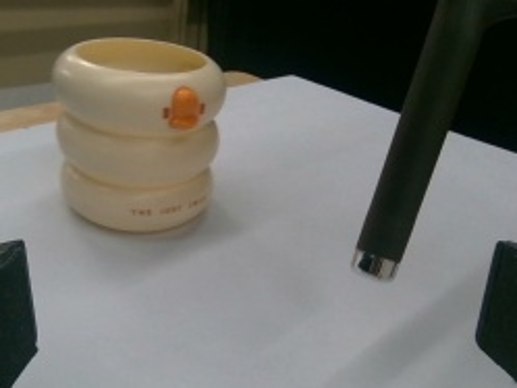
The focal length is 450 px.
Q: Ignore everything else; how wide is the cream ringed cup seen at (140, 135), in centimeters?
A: Approx. 9.7 cm.
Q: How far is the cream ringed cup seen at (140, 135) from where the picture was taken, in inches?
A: Approx. 9.8 in.
